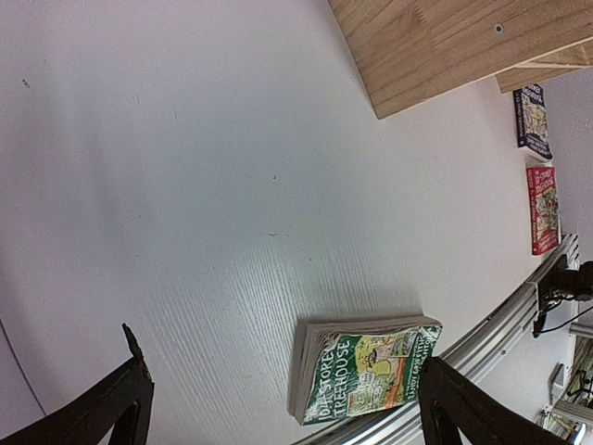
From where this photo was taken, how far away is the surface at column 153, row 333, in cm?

28.9

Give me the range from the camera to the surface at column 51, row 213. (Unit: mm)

253

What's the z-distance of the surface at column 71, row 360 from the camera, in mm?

253

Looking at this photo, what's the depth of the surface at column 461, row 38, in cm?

23.9

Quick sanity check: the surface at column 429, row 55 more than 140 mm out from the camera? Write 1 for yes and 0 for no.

1

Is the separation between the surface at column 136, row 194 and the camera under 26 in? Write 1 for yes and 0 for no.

1

